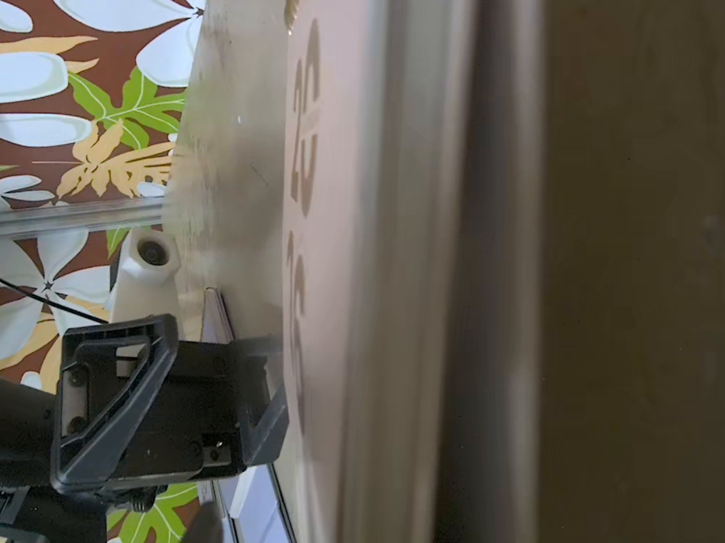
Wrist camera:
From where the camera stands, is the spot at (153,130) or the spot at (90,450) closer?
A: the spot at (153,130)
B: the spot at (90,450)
B

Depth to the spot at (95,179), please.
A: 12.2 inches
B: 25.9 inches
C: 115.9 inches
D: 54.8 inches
B

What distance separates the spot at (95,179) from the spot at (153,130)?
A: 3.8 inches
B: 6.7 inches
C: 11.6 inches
B

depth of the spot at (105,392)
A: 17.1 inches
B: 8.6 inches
B

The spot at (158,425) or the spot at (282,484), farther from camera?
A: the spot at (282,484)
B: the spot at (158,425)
A

